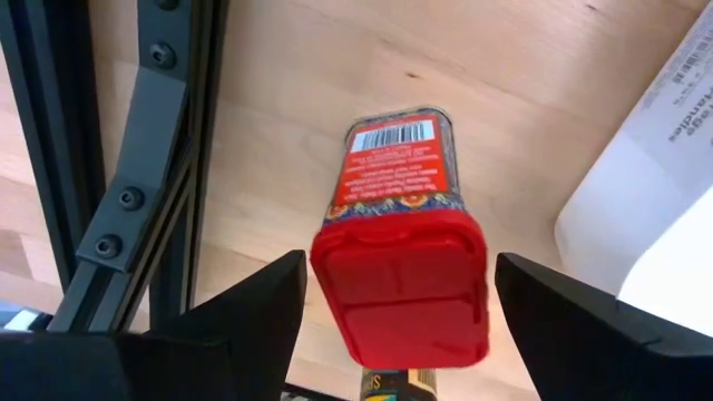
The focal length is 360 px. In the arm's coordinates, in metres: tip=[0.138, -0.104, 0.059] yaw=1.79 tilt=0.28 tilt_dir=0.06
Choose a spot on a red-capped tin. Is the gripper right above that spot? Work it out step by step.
Red-capped tin: at (400, 238)
Spot straight below the gripper: (393, 267)
Error right in the image ~ 0.000 m
Error up in the image ~ 0.023 m
Image right, in the arm's axes = (cos(yaw), sin(yaw)) = (cos(1.79), sin(1.79)) = (-0.217, 0.976)
Image up, in the arm's axes = (-sin(yaw), cos(yaw)) = (-0.976, -0.217)
Move = error right * image right + error up * image up = 0.000 * (-0.217, 0.976) + 0.023 * (-0.976, -0.217) = (-0.022, -0.005) m
Target = tip + move = (0.138, -0.104) + (-0.022, -0.005) = (0.116, -0.109) m
Length of the move = sqrt((-0.022)**2 + (-0.005)**2) = 0.023 m
Lined up (within 0.02 m)? 0.023 >= 0.02, so no
